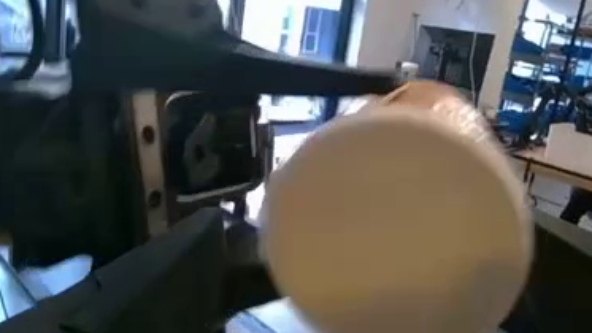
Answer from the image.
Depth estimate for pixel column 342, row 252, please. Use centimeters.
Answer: 9 centimeters
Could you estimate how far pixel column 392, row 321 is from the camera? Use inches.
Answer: 4 inches
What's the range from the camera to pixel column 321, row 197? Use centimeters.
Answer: 9 centimeters
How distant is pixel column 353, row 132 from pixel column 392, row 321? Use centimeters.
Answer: 3 centimeters
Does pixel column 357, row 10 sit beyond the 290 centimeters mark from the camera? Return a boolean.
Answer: true
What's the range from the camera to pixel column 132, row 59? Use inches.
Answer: 5 inches
